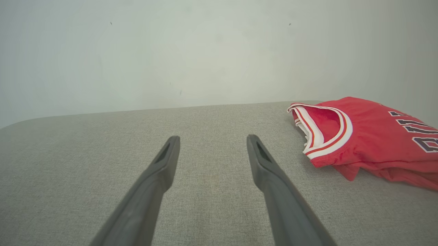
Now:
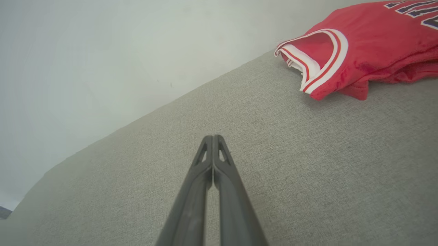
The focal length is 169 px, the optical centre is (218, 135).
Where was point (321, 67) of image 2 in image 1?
[325, 140]
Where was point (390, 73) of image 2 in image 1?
[378, 168]
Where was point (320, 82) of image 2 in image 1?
[322, 152]
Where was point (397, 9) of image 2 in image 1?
[397, 119]
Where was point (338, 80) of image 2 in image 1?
[337, 157]
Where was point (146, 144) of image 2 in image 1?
[143, 140]
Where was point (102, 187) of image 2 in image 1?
[81, 166]
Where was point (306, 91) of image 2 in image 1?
[307, 155]
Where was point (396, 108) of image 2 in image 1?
[374, 198]
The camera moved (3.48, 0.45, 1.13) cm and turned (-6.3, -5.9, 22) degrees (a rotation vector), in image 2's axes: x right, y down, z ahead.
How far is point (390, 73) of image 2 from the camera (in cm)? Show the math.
Match in image 1: (378, 168)
Lens distortion: too large to triangulate
Estimated depth ≈ 17.7 cm
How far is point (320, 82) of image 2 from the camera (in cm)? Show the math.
Match in image 1: (322, 152)
Lens distortion: small
Without the rotation = (322, 152) rotated by (6.3, 5.9, -22) degrees = (343, 87)
Shift in x = 343 − 320 = 23 px
Pixels from centre = 343 − 218 = 125 px
Depth = (focal length × move right − pixels from centre × move ahead) / shift = (169 × 3.48 − 125 × 1.13) / 23 = (588.12 − 141.25) / 23 = 446.87 / 23 = 19.4 cm
